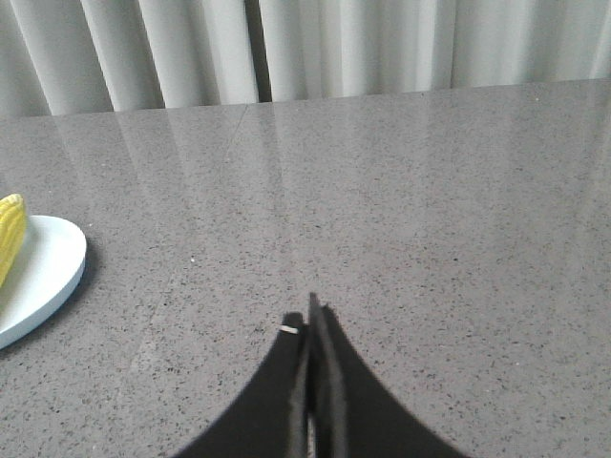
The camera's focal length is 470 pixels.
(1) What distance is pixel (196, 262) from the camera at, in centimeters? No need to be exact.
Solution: 41 centimeters.
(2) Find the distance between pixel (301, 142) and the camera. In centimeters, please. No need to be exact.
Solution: 61 centimeters.
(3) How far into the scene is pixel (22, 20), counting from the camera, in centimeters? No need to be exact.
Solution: 70 centimeters.
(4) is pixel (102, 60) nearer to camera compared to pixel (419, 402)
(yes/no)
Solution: No.
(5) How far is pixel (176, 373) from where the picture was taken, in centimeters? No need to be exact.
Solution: 31 centimeters.
